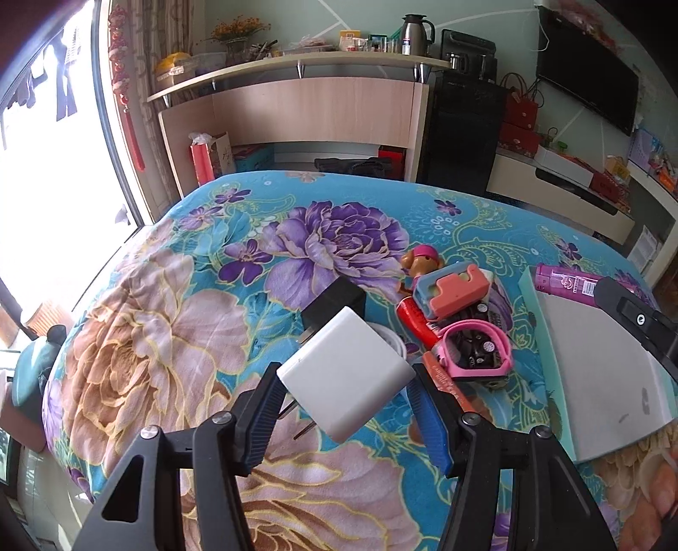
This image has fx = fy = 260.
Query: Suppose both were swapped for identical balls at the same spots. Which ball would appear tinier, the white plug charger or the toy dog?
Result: The toy dog
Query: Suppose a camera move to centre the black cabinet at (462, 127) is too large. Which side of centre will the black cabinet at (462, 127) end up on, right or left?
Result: Left
